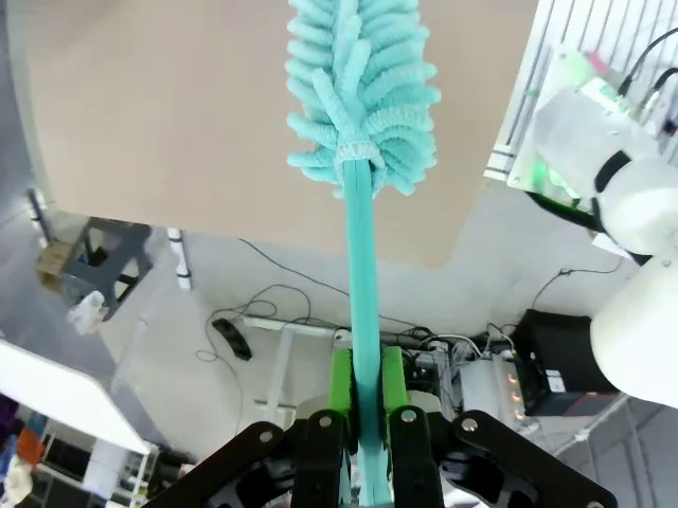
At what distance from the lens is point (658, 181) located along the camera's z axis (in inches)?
10.76

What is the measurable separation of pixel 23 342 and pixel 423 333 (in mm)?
3391

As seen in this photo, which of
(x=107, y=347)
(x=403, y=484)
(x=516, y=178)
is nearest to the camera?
(x=403, y=484)

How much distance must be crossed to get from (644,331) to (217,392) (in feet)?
9.36

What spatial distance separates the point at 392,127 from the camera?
0.451 ft

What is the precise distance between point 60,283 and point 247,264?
34.83 inches

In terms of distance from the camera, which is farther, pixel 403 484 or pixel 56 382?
pixel 56 382

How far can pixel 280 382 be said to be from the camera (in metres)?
1.74

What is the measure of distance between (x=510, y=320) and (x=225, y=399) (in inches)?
84.00

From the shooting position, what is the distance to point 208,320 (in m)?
2.05

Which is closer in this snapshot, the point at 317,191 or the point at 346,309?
the point at 317,191

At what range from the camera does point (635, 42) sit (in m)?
0.37

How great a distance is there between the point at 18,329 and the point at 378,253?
3.51 meters

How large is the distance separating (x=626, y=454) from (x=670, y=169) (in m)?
3.36

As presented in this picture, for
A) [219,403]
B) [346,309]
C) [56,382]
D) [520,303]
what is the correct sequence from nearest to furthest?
[56,382] → [520,303] → [346,309] → [219,403]

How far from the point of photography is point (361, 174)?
131 mm

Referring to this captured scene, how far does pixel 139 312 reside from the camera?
208.8 centimetres

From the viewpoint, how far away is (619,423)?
252.4 centimetres

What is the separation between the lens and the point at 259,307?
1.93 meters

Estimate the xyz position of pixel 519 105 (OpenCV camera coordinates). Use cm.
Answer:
(25.2, -22.3, 48.1)

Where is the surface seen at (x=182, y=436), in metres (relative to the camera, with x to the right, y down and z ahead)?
(-1.709, 1.870, 3.557)

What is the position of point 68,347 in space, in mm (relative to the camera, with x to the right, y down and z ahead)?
(-2262, 714, 2539)

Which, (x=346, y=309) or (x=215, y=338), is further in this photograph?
(x=215, y=338)
